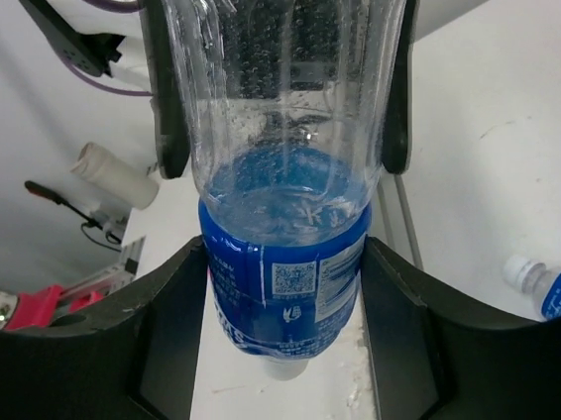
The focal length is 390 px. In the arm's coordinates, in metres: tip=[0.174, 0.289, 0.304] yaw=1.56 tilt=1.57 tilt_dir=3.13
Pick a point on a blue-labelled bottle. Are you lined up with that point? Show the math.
Blue-labelled bottle: at (283, 31)
Where the gripper would land, going straight down: (285, 246)
Error right in the image ≈ 0.049 m
Error up in the image ≈ 0.003 m
Image right, in the arm's axes = (cos(yaw), sin(yaw)) = (cos(1.56), sin(1.56)) = (0.011, 1.000)
Image up, in the arm's axes = (-sin(yaw), cos(yaw)) = (-1.000, 0.011)
Move = error right · image right + error up · image up = 0.049 · (0.011, 1.000) + 0.003 · (-1.000, 0.011) = (-0.002, 0.049) m
Target = tip + move = (0.174, 0.289) + (-0.002, 0.049) = (0.172, 0.338) m
Length of the move = √((-0.002)² + 0.049²) = 0.049 m
Lined up (within 0.02 m)? 0.049 ≥ 0.02, so no
